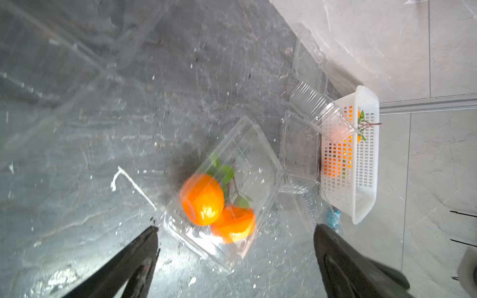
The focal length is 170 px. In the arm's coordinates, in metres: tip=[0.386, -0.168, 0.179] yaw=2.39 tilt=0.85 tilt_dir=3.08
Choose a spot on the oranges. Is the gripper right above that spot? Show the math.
Oranges: at (201, 198)
Where the gripper would land: (156, 186)
Offset right in the picture ≈ 0.036 m
Offset up in the picture ≈ -0.009 m
Picture right, in the arm's axes = (cos(yaw), sin(yaw)) = (cos(2.39), sin(2.39)) = (-0.731, 0.683)
Picture up, in the arm's axes = (-sin(yaw), cos(yaw)) = (-0.683, -0.731)
Move = offset right × picture right + offset up × picture up = 0.036 × (-0.731, 0.683) + (-0.009) × (-0.683, -0.731) = (-0.020, 0.031) m
Goal = tip + move = (0.386, -0.168) + (-0.020, 0.031) = (0.366, -0.137) m
Distance to move = √((-0.020)² + 0.031²) = 0.037 m
Lined up (within 0.02 m)? 0.037 ≥ 0.02, so no
